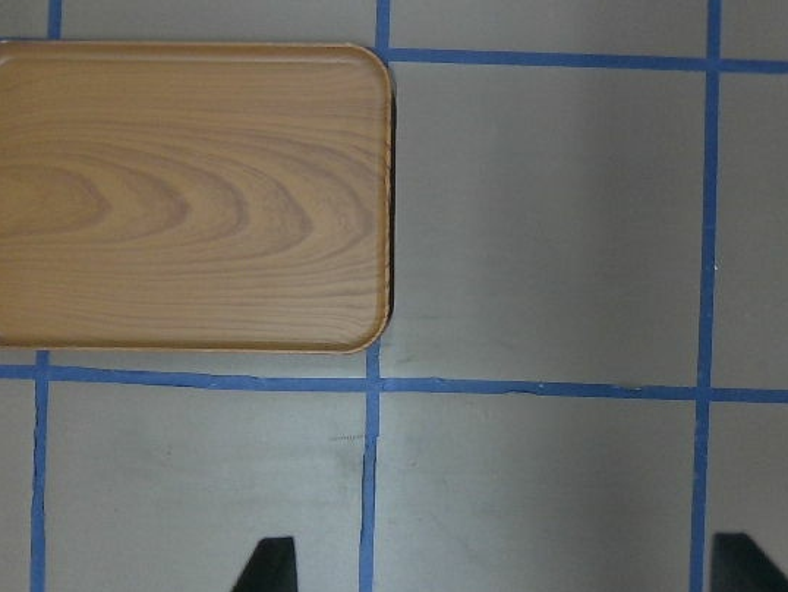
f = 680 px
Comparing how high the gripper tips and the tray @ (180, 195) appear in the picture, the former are lower.
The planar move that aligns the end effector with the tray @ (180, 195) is 20.7 cm to the left and 10.3 cm up.
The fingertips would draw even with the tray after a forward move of 34.9 cm.
